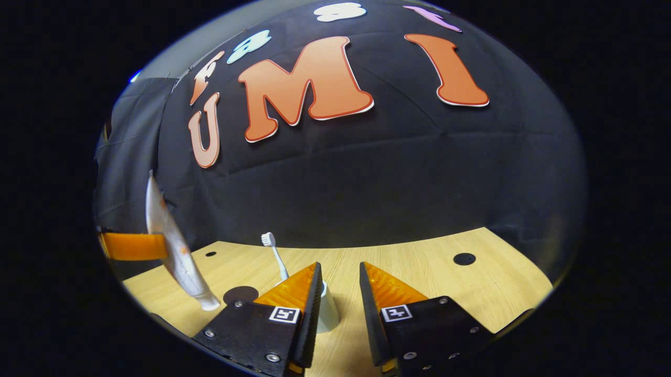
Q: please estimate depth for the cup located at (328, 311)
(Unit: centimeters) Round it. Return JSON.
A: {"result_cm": 18}
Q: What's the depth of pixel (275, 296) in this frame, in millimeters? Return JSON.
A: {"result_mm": 92}
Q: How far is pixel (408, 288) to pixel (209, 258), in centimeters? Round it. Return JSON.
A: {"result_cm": 68}
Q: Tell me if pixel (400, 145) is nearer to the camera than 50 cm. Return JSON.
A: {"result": true}
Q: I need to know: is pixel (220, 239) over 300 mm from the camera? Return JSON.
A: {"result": true}
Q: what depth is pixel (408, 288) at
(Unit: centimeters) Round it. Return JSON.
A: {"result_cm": 9}
